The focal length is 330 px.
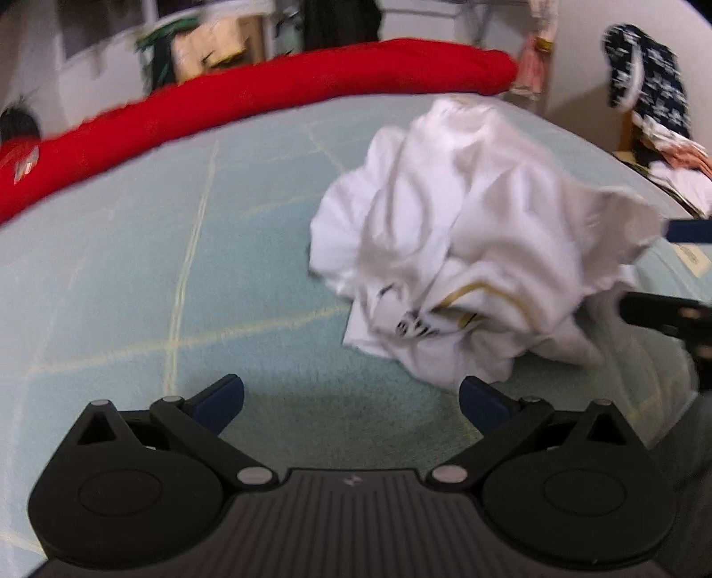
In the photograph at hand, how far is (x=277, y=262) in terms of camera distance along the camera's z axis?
0.806 feet

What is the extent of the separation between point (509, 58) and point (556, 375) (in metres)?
0.983

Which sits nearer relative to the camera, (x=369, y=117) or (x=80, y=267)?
(x=80, y=267)

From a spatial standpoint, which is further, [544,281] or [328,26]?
[328,26]

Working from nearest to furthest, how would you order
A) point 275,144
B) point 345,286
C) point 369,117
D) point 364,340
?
point 364,340 < point 345,286 < point 275,144 < point 369,117

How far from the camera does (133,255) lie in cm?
27.5

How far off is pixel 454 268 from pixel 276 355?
0.361 feet

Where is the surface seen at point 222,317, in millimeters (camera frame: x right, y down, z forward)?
(-87, 11, 210)

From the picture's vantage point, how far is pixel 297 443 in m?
0.150

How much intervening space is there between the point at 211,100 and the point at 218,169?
0.968ft

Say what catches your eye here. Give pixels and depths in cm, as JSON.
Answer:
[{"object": "pale green bed cover", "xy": [178, 267], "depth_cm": 25.3}]

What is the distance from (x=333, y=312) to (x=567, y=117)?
190.5 cm

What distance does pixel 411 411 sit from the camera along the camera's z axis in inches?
6.30

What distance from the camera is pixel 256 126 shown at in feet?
1.815

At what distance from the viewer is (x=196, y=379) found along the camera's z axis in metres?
0.178

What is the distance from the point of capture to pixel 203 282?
0.237 meters

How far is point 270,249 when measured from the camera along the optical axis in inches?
10.16

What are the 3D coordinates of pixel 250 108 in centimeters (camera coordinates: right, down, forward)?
(-21.3, -40.2, 58.7)
